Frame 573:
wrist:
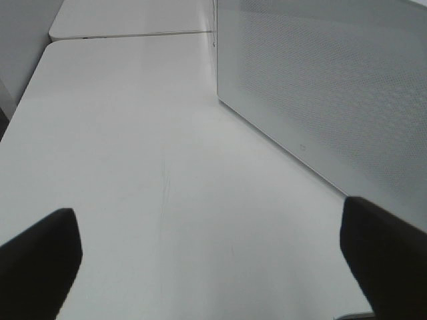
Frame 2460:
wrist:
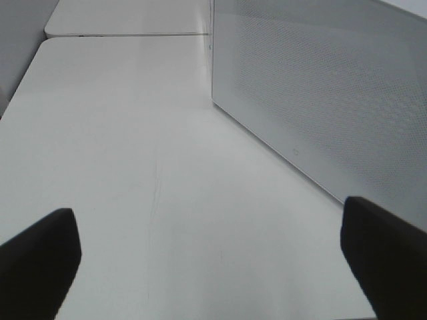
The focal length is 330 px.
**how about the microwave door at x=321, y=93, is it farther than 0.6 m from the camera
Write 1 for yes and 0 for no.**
0

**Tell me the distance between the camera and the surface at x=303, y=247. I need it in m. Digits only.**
0.391

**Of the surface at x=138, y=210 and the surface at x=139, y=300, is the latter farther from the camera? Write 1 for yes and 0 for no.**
0

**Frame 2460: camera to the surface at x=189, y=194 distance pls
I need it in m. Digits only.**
0.439

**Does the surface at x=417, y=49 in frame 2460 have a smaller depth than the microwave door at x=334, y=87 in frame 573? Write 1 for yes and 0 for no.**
1

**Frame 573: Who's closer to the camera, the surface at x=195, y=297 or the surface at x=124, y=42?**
surface at x=195, y=297

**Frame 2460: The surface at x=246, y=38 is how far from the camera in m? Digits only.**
0.406

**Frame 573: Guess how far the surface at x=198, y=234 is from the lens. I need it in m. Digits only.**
0.403

